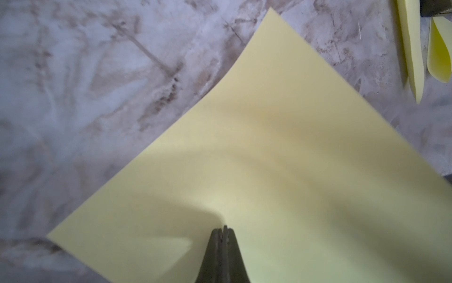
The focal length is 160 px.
Relative to where the gripper currently aims, the paper at pixel x=410, y=32 lies 23 centimetres to the right and 12 centimetres up.
To be level with the paper at pixel x=410, y=32, the gripper must still advance 17 centimetres.
